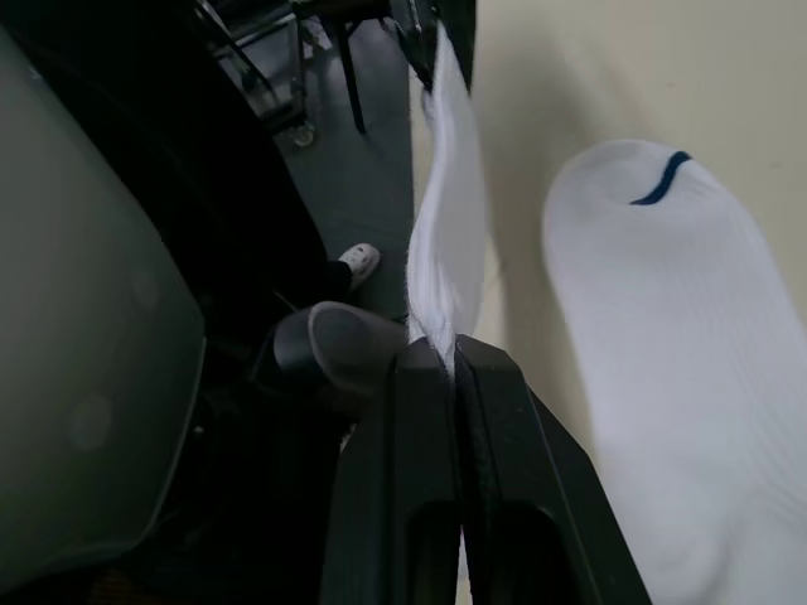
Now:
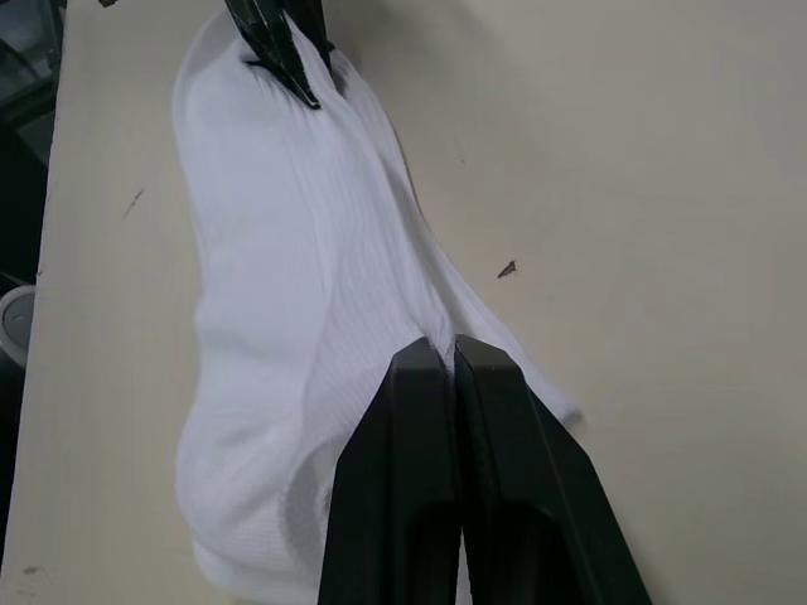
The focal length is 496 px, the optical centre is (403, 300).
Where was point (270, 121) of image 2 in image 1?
[635, 216]
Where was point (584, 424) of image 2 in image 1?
out of view
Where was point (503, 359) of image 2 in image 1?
on the gripper
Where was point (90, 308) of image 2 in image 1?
hidden
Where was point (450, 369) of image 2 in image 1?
on the gripper
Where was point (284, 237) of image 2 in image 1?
[664, 329]
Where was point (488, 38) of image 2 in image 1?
out of view
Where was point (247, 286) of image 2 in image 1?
[630, 368]
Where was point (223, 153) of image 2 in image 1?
[586, 238]
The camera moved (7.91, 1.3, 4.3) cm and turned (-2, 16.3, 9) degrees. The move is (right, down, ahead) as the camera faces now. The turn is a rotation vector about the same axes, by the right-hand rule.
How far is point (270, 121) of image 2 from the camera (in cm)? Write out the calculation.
In image 1: (635, 216)
Lens distortion: small
Corrected for the turn = (635, 216) rotated by (2, -16.3, -9) degrees = (465, 183)
Disparity in x = 465 - 270 = 195 px
Pixels from centre = 465 - 403 = 62 px
Depth = (focal length * move right - pixels from centre * move ahead) / disparity = (496 * 7.91 - 62 * 4.3) / 195 = (3923.36 - 266.6) / 195 = 3656.76 / 195 = 18.8 cm
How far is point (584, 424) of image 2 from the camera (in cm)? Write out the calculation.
In image 1: out of view, so can't triangulate
Estimated depth ~ 11.7 cm
